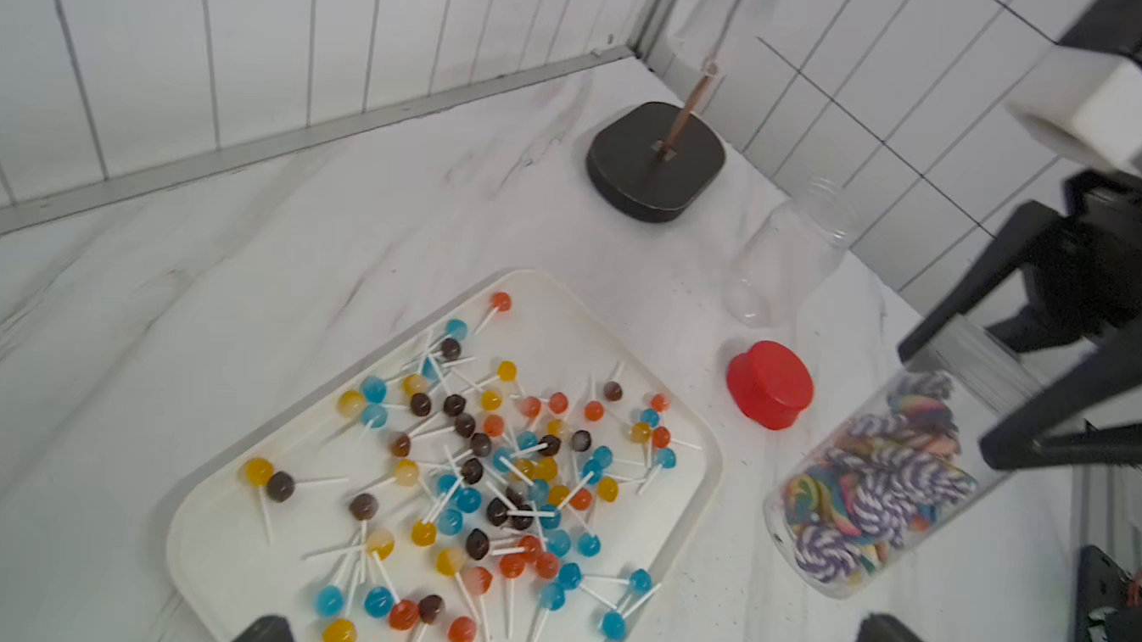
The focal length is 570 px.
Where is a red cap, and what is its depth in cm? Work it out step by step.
Pixel: (769, 382)
Edges: (743, 412), (797, 357)
Apparent size = sqrt((797 - 743)^2 + (412 - 357)^2) = 77 px
True size ≈ 6.8 cm
Distance = focal length * true size / apparent size = 570 * 6.8 / 77 = 50.3 cm
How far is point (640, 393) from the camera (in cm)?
44.6
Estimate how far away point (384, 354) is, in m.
0.368
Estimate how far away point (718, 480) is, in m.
0.416
